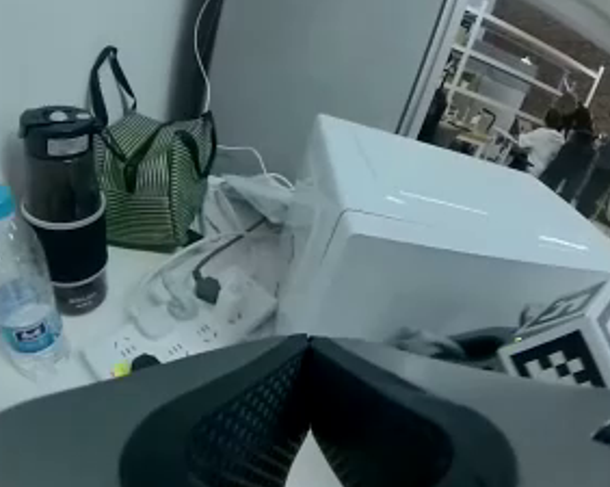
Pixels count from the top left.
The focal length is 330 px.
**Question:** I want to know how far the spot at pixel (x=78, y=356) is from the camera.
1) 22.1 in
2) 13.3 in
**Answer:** 2

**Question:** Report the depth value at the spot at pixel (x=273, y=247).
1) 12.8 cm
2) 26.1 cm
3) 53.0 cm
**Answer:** 3

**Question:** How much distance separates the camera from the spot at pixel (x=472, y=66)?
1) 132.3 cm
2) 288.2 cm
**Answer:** 2

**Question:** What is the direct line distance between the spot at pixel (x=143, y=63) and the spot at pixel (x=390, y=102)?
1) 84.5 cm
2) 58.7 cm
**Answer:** 2

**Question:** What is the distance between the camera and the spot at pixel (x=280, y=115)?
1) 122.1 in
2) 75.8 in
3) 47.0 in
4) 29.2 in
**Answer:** 4

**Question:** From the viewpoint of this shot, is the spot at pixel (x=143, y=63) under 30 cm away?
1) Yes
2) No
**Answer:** 2

